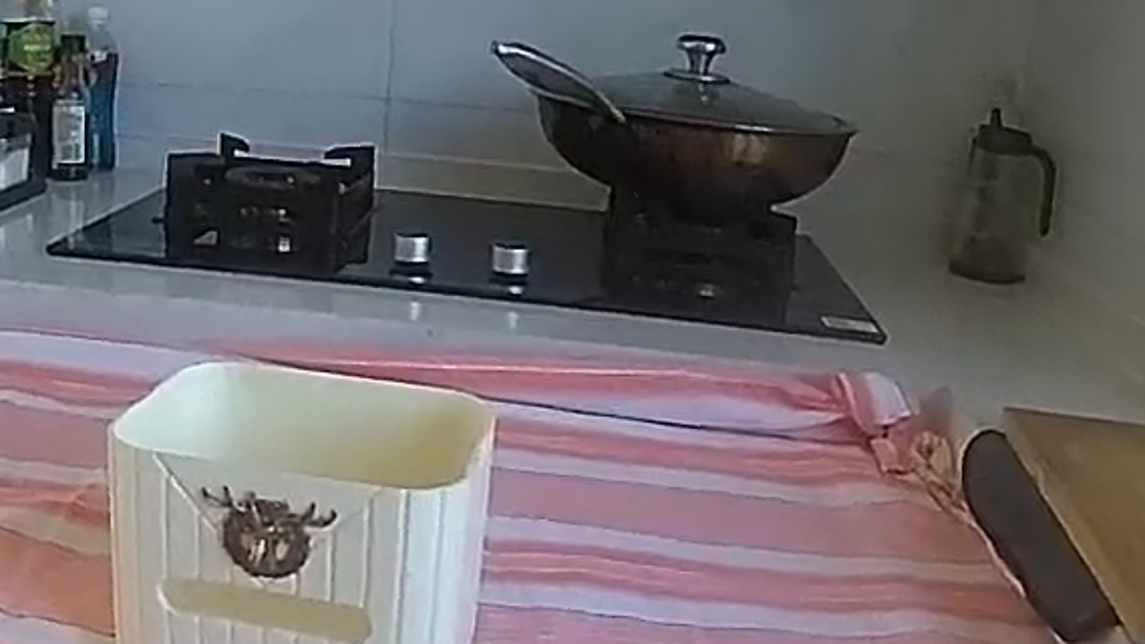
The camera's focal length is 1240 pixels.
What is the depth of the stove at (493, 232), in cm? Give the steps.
Real size ~ 70.8 cm
Edges: (148, 195), (834, 269)
Size in the image = sqrt((834 - 148)**2 + (269 - 195)**2) = 690 px
Distance = focal length * real size / size in the image = 1240 * 70.8 / 690 = 127.2 cm
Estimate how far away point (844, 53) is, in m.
1.392
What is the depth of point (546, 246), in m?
1.214
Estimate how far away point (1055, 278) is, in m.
1.214
